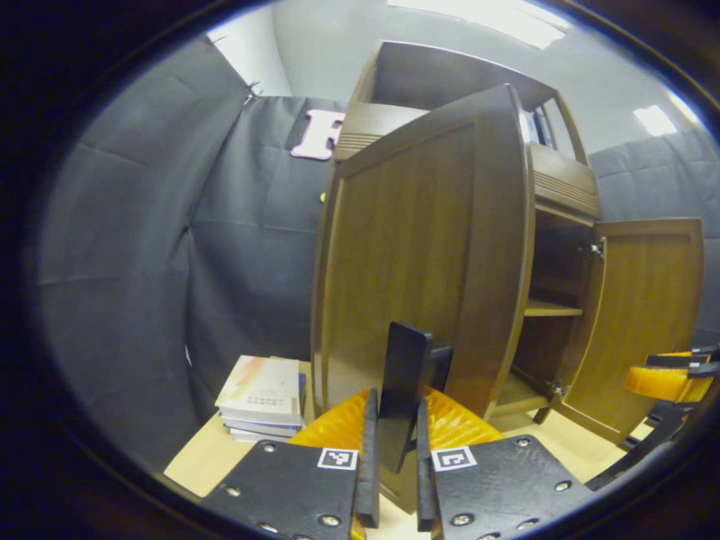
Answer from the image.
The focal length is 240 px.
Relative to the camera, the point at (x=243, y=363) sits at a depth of 55.9 centimeters.
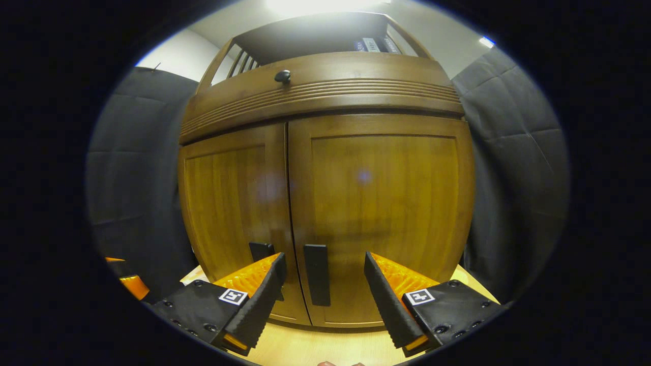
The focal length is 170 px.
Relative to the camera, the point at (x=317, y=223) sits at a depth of 21.9 centimeters.
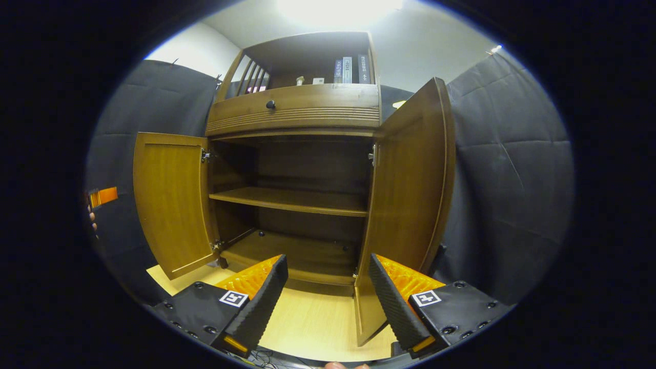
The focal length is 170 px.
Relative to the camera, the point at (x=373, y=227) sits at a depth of 33.6 centimeters.
